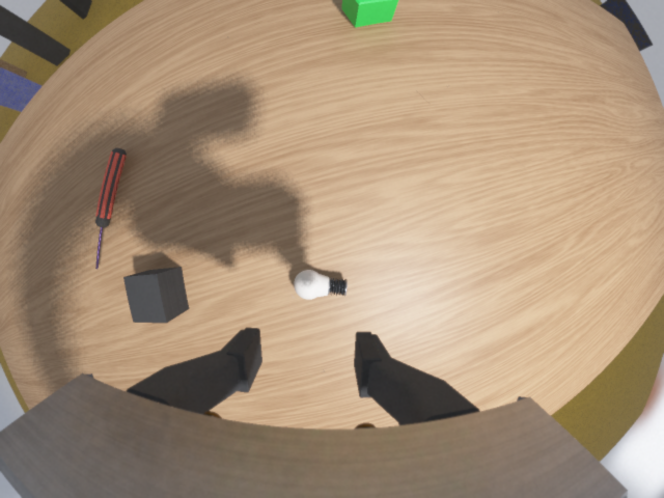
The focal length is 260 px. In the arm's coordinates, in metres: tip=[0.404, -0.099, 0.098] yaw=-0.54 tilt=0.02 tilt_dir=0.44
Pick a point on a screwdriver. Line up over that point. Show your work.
Screwdriver: pixel (109, 192)
Going straight down, the gripper lands at: (314, 295)
Gap right in the picture: about -0.202 m
Gap up in the picture: about 0.090 m
Picture right, in the arm's axes = (cos(yaw), sin(yaw)) = (cos(-0.54), sin(-0.54)) = (0.858, -0.514)
Picture up, in the arm's axes = (-sin(yaw), cos(yaw)) = (0.514, 0.858)
Move = gap right * picture right + gap up * picture up = -0.202 * (0.858, -0.514) + 0.090 * (0.514, 0.858) = (-0.127, 0.181) m
Target = tip + move = (0.404, -0.099) + (-0.127, 0.181) = (0.277, 0.082) m
Distance to move = sqrt((-0.127)^2 + 0.181^2) = 0.221 m
Lined up already (within 0.02 m)? 0.221 >= 0.02, so no
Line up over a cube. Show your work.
Cube: pixel (157, 295)
Going straight down, the gripper lands at: (314, 295)
Gap right in the picture: about -0.120 m
Gap up in the picture: about 0.004 m
Picture right, in the arm's axes = (cos(yaw), sin(yaw)) = (cos(-0.54), sin(-0.54)) = (0.858, -0.514)
Picture up, in the arm's axes = (-sin(yaw), cos(yaw)) = (0.514, 0.858)
Move = gap right * picture right + gap up * picture up = -0.120 * (0.858, -0.514) + 0.004 * (0.514, 0.858) = (-0.101, 0.065) m
Target = tip + move = (0.404, -0.099) + (-0.101, 0.065) = (0.303, -0.034) m
Distance to move = sqrt((-0.101)^2 + 0.065^2) = 0.120 m
Lined up already (within 0.02 m)? 0.120 >= 0.02, so no
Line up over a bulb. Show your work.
Bulb: pixel (317, 285)
Going straight down, the gripper lands at: (314, 295)
Gap right in the picture: about 0.003 m
Gap up in the picture: about 0.013 m
Picture right, in the arm's axes = (cos(yaw), sin(yaw)) = (cos(-0.54), sin(-0.54)) = (0.858, -0.514)
Picture up, in the arm's axes = (-sin(yaw), cos(yaw)) = (0.514, 0.858)
Move = gap right * picture right + gap up * picture up = 0.003 * (0.858, -0.514) + 0.013 * (0.514, 0.858) = (0.009, 0.010) m
Target = tip + move = (0.404, -0.099) + (0.009, 0.010) = (0.413, -0.089) m
Distance to move = sqrt(0.009^2 + 0.010^2) = 0.013 m
Lined up already (within 0.02 m)? 0.013 < 0.02, so yes
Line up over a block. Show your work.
Block: pixel (369, 11)
Going straight down, the gripper lands at: (314, 295)
Gap right in the picture: about 0.043 m
Gap up in the picture: about 0.257 m
Picture right, in the arm's axes = (cos(yaw), sin(yaw)) = (cos(-0.54), sin(-0.54)) = (0.858, -0.514)
Picture up, in the arm's axes = (-sin(yaw), cos(yaw)) = (0.514, 0.858)
Move = gap right * picture right + gap up * picture up = 0.043 * (0.858, -0.514) + 0.257 * (0.514, 0.858) = (0.169, 0.198) m
Target = tip + move = (0.404, -0.099) + (0.169, 0.198) = (0.573, 0.099) m
Distance to move = sqrt(0.169^2 + 0.198^2) = 0.260 m
Lined up already (within 0.02 m)? 0.260 >= 0.02, so no
